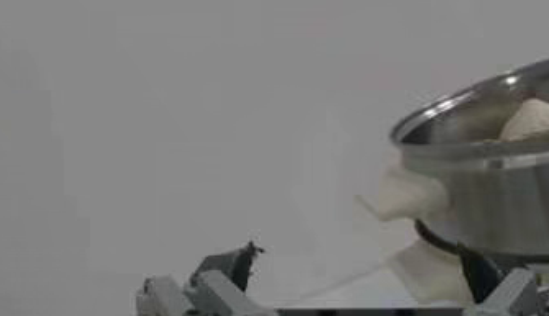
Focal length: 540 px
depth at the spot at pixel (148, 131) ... 66.8 cm
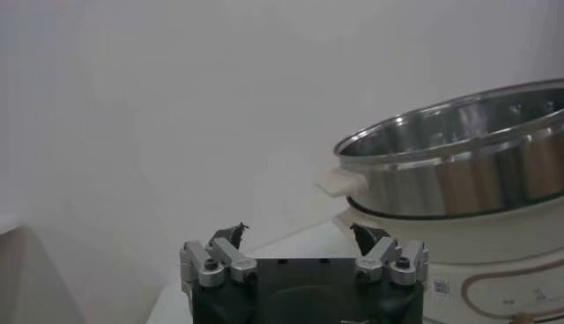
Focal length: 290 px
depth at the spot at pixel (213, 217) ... 68.5 cm
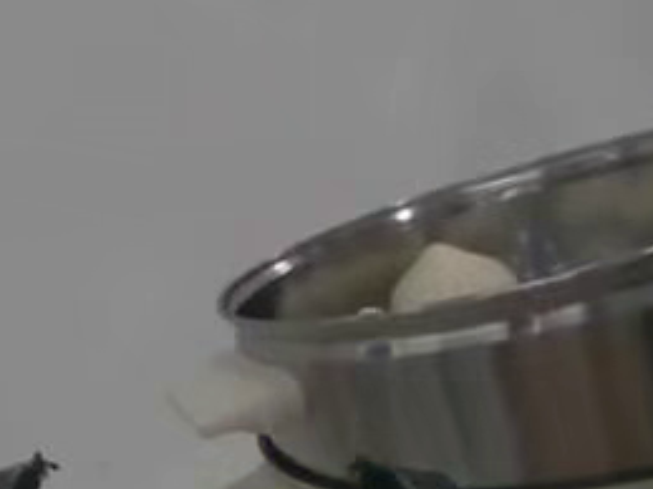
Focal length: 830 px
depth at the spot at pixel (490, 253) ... 52.4 cm
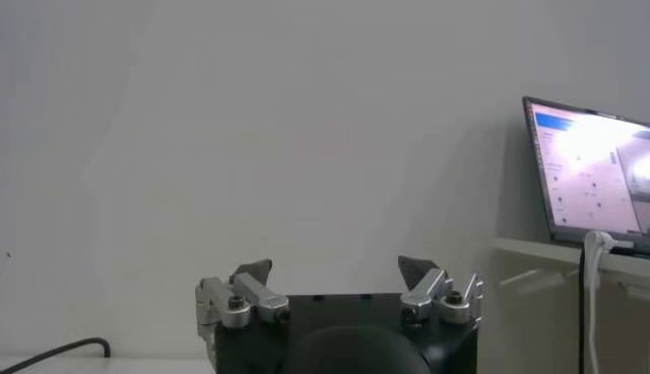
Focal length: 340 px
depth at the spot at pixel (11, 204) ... 44.5 cm
